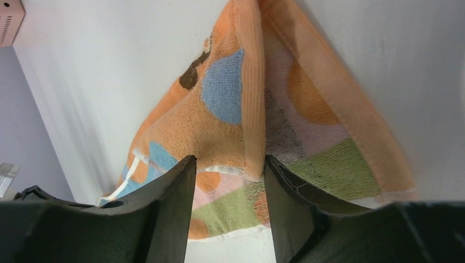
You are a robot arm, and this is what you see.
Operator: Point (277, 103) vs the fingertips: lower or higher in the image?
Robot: higher
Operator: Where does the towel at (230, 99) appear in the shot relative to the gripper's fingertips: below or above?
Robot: above
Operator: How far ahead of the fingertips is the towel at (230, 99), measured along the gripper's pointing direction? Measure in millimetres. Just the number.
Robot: 24
